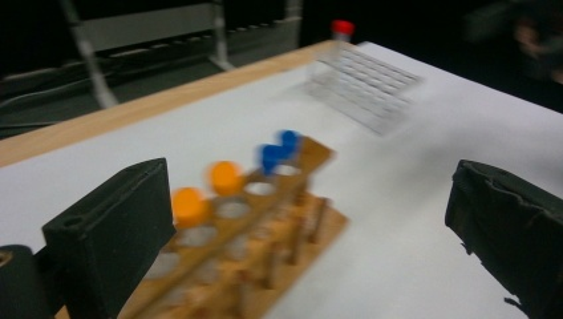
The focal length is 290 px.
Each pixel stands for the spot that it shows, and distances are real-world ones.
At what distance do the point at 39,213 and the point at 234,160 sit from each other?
0.689 feet

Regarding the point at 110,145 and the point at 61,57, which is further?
the point at 61,57

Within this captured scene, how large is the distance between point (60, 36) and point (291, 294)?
212.8 centimetres

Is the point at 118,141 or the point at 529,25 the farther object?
the point at 118,141

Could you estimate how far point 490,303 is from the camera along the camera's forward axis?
249mm

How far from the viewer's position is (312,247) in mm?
265

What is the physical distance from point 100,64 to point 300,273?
2.07 meters

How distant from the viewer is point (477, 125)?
0.46m

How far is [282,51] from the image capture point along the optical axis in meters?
2.18

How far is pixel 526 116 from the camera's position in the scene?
487mm

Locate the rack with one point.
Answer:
(266, 219)

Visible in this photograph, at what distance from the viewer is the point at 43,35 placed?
5.379 ft

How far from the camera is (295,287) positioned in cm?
25.2

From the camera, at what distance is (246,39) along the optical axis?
2344mm

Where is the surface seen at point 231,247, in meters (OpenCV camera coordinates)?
(-0.041, 0.072, 0.236)

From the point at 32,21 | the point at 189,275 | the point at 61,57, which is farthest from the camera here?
the point at 61,57

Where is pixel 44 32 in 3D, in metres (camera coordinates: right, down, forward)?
(-1.355, -0.728, 1.635)

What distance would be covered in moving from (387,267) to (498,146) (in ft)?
0.96
